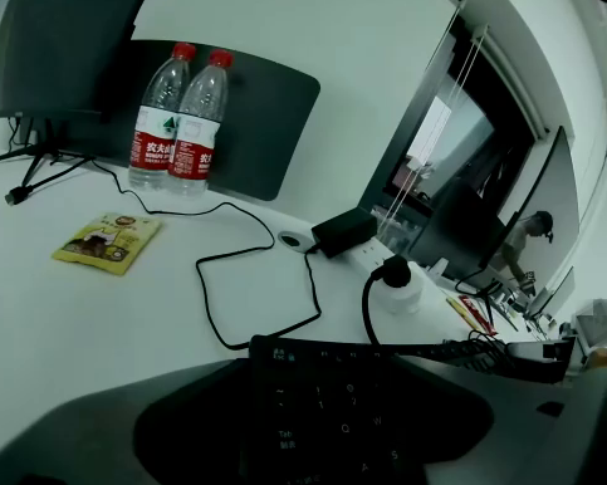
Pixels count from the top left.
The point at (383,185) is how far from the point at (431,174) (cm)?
Best guess: 38.5 cm.
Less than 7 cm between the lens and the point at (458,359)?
no
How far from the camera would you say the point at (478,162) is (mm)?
The camera is 786 mm from the point at (478,162).
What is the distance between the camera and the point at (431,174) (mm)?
Depth: 801 mm.
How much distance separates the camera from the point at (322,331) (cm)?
It's 14.6 cm away.
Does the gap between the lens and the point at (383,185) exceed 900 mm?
no
